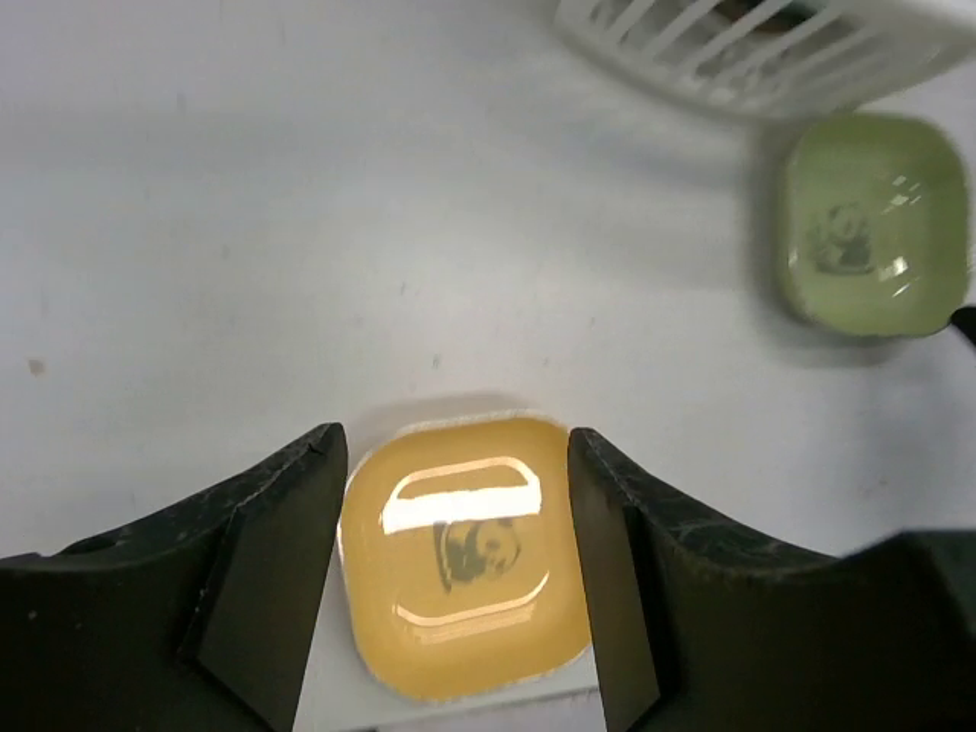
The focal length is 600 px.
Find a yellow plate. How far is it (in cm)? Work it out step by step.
Position in the image: (459, 542)
Opposite edges: (445, 427), (476, 693)
Size in pixels = √((476 - 445)² + (693 - 427)²) = 268 px
Real size ≈ 14.4 cm
Distance from the camera = focal length · real size / size in pixels = 600 · 14.4 / 268 = 32.2 cm
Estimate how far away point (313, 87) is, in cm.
32.3
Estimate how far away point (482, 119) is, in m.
0.346
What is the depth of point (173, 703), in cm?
7.2
